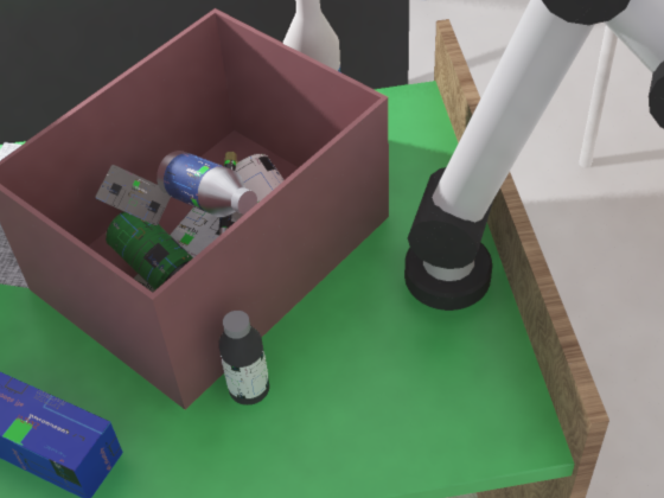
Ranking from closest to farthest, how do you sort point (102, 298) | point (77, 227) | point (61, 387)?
point (102, 298)
point (61, 387)
point (77, 227)

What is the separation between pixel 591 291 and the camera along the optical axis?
210.9cm

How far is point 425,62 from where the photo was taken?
260.4 centimetres

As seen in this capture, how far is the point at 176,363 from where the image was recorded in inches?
46.12

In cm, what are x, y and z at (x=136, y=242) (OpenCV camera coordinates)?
(-24.8, -0.8, 130.1)

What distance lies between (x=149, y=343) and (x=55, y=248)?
6.21 inches

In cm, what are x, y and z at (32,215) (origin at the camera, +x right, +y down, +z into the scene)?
(-34.2, -3.9, 116.5)

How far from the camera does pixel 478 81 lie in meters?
2.547

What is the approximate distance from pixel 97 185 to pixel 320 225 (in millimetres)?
317

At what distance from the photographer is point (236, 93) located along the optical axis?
1482 mm

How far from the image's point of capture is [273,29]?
71.79 inches

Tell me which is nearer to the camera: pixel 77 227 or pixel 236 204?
pixel 236 204

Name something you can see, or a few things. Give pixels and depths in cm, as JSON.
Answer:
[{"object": "jar", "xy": [146, 248], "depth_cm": 129.7}, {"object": "bottle", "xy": [243, 359], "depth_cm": 116.8}, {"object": "card", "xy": [133, 195], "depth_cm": 132.5}, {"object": "box", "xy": [31, 429], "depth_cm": 114.8}]

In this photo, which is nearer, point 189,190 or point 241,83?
point 189,190

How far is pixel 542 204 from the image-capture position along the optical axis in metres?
2.271

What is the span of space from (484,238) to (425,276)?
13.1 centimetres

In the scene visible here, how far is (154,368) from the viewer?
47.91 inches

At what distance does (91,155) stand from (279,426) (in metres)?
0.432
